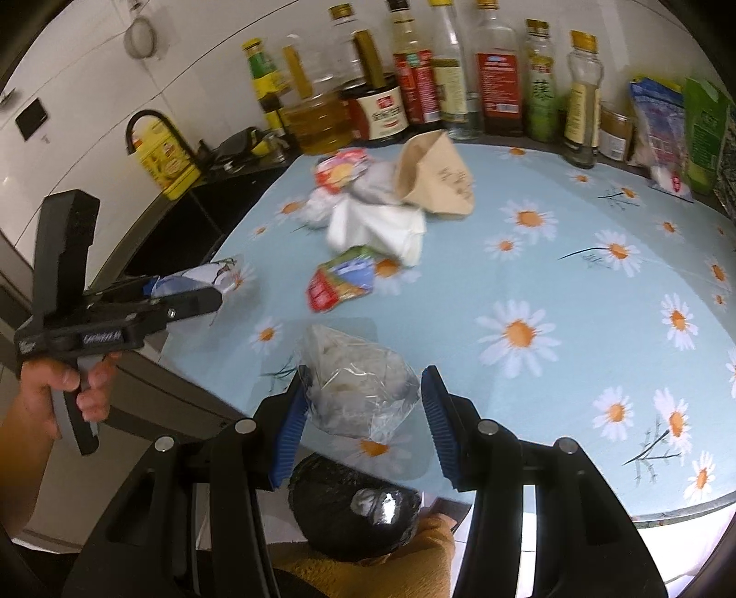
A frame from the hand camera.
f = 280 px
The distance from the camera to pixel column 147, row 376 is 0.684 m.
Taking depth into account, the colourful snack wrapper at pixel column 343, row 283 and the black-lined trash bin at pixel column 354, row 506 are 0.504 m apart.
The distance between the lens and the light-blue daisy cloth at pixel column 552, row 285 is 0.200 m.
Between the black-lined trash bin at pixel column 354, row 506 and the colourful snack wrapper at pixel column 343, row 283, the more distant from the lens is the black-lined trash bin.
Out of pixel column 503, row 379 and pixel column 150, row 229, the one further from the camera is pixel column 150, row 229.
